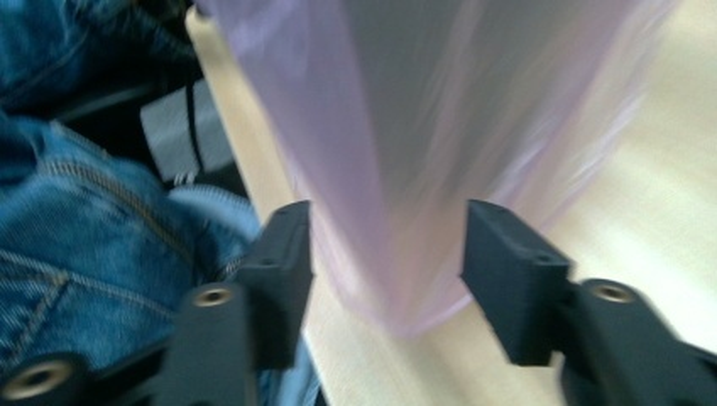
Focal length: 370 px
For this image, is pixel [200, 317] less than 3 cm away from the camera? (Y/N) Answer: N
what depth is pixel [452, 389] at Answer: The depth is 16.2 cm.
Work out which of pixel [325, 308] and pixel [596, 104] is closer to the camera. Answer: Pixel [325, 308] is closer to the camera.
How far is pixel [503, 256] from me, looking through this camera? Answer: 8.0 cm.
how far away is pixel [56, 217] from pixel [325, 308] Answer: I'd say 14.2 cm.
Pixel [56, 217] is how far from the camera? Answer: The camera is 18.0 cm from pixel [56, 217].
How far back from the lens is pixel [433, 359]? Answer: I'd say 17.1 cm.
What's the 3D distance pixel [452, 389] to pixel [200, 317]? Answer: Estimated: 13.8 cm.
